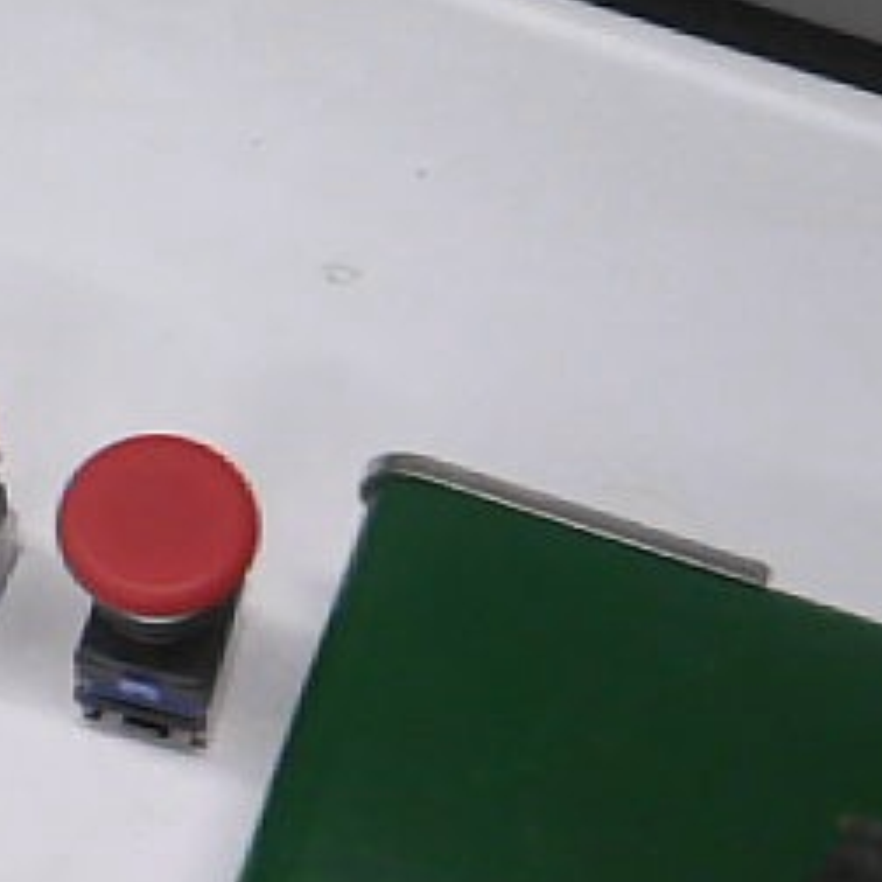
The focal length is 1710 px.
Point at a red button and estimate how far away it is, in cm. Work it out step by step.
Location: (155, 516)
Edges: (57, 526), (257, 526)
Span in pixels = 257 - 57 = 200 px
Physical span: about 3.7 cm
Distance from the camera = focal length * physical span / span in pixels = 1710 * 3.7 / 200 = 31.6 cm
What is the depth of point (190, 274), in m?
0.439
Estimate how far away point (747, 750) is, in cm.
32.0
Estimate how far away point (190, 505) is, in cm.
32.6
